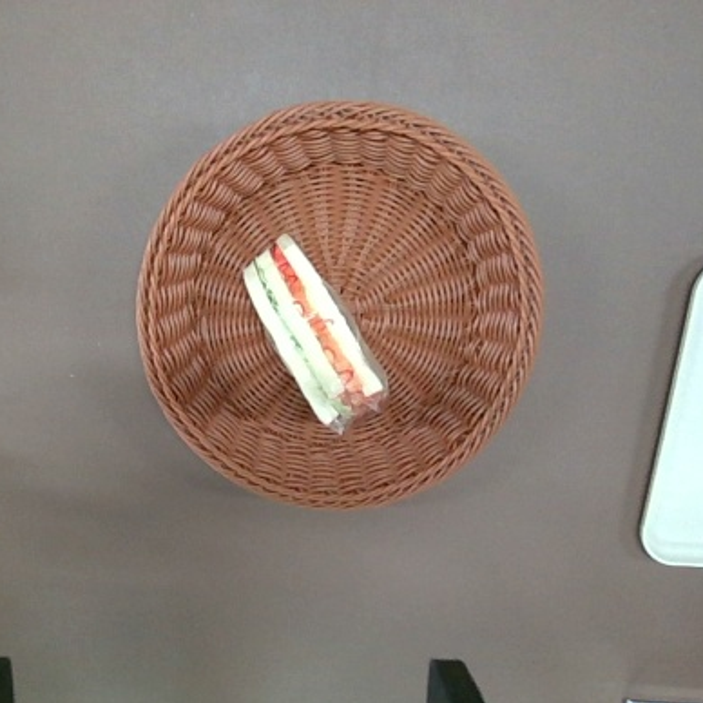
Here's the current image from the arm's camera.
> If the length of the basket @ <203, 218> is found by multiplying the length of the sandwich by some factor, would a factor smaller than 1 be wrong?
yes
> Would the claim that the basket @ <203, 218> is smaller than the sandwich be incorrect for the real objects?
yes
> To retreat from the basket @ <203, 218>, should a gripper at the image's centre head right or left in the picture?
right
